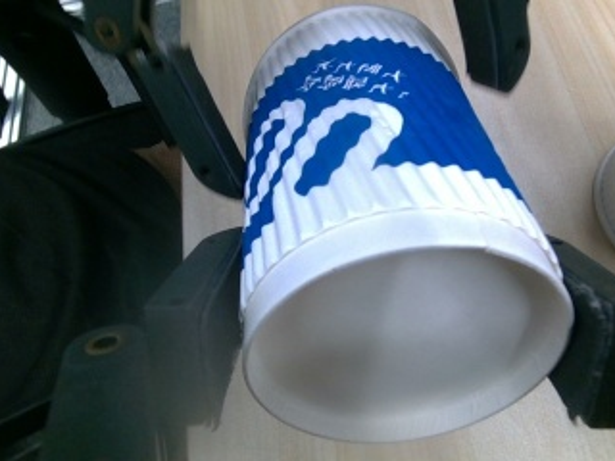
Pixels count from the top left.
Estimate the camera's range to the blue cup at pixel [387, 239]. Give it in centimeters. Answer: 5.2 cm
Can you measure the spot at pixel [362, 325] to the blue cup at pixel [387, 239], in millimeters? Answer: 20 mm
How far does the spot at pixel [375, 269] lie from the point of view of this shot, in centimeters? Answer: 5.9 cm
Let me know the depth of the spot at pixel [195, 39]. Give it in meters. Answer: 0.235 m
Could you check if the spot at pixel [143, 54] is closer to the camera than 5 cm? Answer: no
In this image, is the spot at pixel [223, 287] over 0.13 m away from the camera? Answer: no
